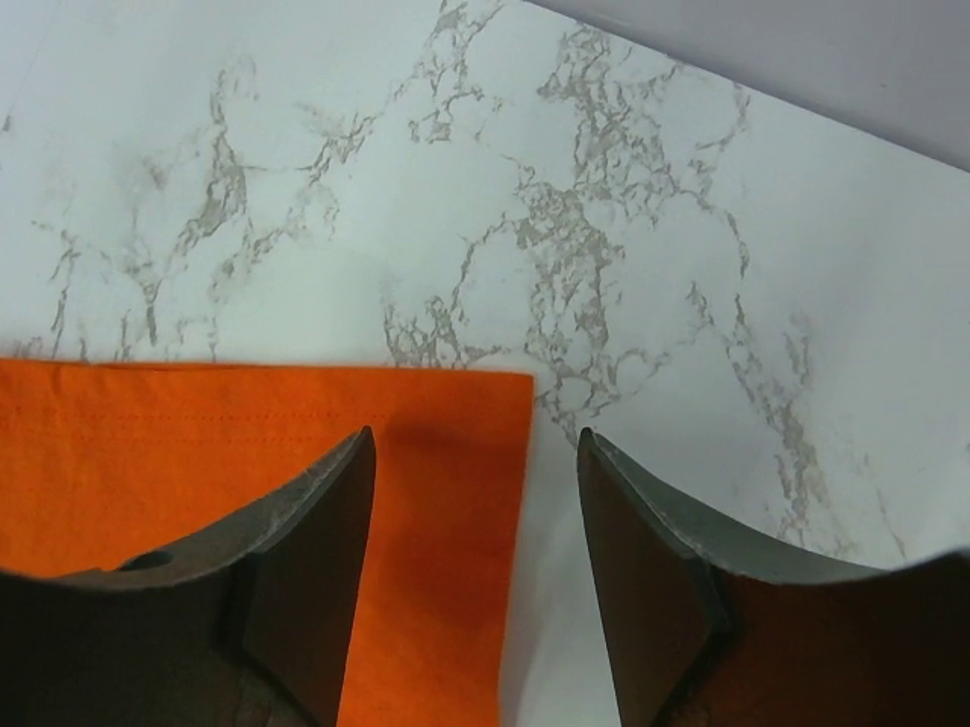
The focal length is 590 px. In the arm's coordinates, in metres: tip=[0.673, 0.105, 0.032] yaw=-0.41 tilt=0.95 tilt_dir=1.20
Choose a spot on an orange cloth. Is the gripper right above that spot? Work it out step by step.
Orange cloth: pixel (123, 458)
Spot straight below the gripper: (477, 445)
Gap right in the image: about -0.101 m
Gap up in the image: about -0.004 m
Image right, in the arm's axes = (cos(yaw), sin(yaw)) = (cos(-0.41), sin(-0.41)) = (0.917, -0.399)
Image up, in the arm's axes = (-sin(yaw), cos(yaw)) = (0.399, 0.917)
Move = gap right * image right + gap up * image up = -0.101 * (0.917, -0.399) + (-0.004) * (0.399, 0.917) = (-0.094, 0.037) m
Target = tip + move = (0.673, 0.105) + (-0.094, 0.037) = (0.579, 0.142) m
Length of the move = sqrt((-0.094)^2 + 0.037^2) = 0.101 m
Lined up (within 0.02 m)? 0.101 >= 0.02, so no
